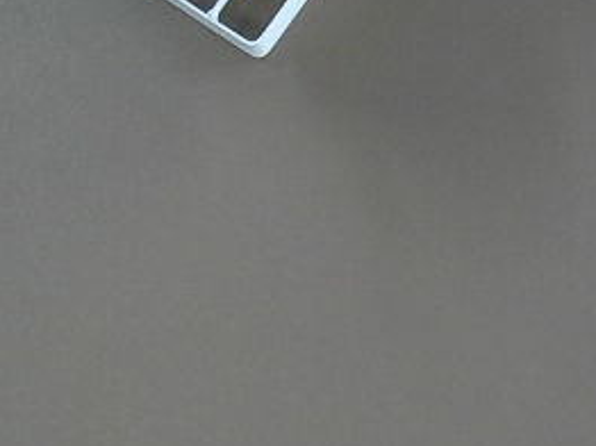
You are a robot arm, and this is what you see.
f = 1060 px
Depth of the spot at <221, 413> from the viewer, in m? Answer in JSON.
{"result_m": 0.430}
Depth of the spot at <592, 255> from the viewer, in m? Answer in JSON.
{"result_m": 0.421}
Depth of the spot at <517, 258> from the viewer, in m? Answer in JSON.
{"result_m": 0.426}
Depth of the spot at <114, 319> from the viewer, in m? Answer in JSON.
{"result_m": 0.448}
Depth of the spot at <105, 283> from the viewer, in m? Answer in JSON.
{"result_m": 0.452}
